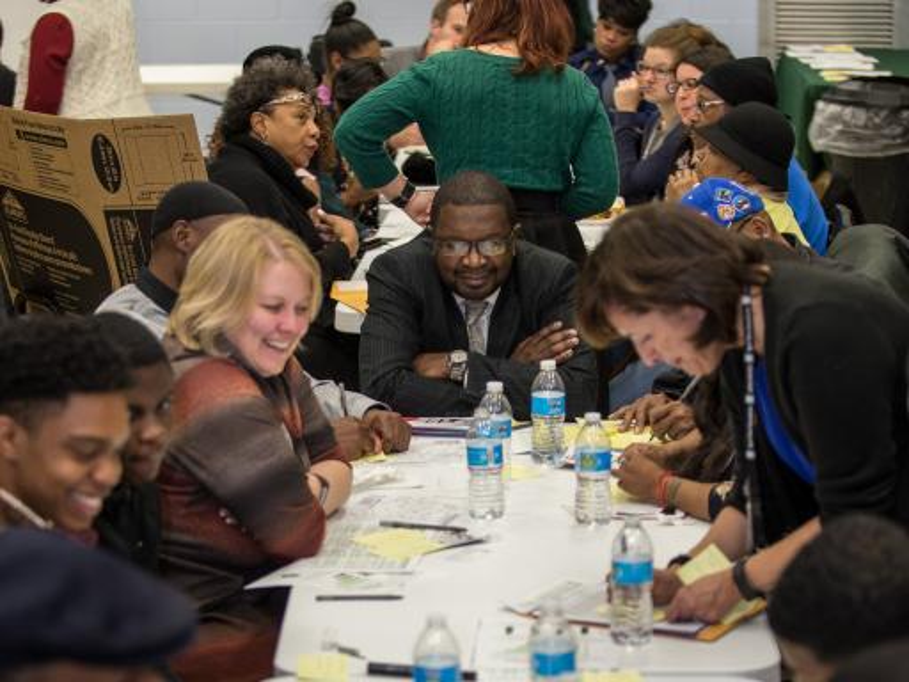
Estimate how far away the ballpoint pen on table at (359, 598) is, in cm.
453.4
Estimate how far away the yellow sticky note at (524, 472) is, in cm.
578.5
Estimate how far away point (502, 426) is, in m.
6.072
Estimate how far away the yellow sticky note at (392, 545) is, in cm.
496.9
